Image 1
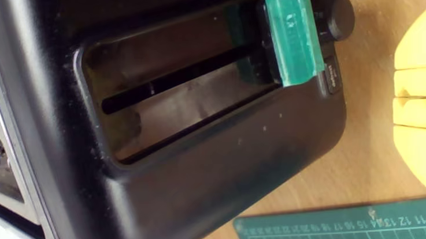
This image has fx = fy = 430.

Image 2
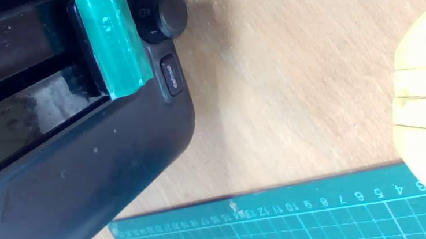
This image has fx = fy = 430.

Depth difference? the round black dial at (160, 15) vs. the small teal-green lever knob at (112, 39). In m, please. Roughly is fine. 0.04
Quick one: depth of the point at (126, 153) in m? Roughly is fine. 0.28
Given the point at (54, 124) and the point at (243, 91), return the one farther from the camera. point at (243, 91)
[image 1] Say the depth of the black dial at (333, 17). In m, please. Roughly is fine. 0.33
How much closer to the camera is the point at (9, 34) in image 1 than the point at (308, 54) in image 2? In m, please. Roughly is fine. 0.11
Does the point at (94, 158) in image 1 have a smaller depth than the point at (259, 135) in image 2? Yes
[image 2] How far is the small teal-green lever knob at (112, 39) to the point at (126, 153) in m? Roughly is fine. 0.08
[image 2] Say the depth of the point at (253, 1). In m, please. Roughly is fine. 0.32
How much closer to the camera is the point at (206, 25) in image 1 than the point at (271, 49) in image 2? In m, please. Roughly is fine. 0.05
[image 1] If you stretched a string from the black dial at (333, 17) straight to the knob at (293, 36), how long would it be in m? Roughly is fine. 0.05
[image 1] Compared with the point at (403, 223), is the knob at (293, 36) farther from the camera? No
